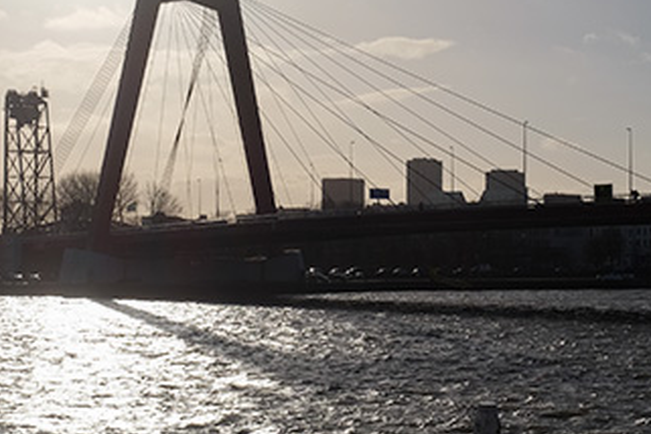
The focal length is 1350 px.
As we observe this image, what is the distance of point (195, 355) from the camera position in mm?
62542

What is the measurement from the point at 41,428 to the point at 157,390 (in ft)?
34.7

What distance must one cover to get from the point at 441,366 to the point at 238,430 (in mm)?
21357

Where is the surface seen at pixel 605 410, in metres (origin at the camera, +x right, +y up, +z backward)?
(8.24, -5.71, -39.30)

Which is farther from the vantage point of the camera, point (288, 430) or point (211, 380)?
point (211, 380)

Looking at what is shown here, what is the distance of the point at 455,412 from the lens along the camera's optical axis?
130 ft

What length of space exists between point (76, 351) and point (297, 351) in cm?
1102

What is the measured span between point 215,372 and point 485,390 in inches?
501

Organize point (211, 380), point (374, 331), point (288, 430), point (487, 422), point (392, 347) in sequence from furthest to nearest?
point (374, 331) → point (392, 347) → point (211, 380) → point (288, 430) → point (487, 422)

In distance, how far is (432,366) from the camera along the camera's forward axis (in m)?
56.1

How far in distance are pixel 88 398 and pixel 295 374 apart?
9.95m

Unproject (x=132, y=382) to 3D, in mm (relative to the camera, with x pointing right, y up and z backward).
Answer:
(-7121, -6134, -50495)

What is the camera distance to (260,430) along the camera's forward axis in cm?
3575

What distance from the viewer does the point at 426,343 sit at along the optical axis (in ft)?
227

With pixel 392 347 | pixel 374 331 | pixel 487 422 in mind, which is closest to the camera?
pixel 487 422

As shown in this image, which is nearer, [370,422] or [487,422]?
[487,422]

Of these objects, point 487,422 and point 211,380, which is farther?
point 211,380

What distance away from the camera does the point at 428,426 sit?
36.1 meters

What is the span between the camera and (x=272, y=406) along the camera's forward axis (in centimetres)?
4150

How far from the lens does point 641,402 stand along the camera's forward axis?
136ft

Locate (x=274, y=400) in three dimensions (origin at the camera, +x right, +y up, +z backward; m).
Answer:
(-1.61, -5.87, -43.22)

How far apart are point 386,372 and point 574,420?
16.9 m

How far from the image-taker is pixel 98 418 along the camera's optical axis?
128 ft
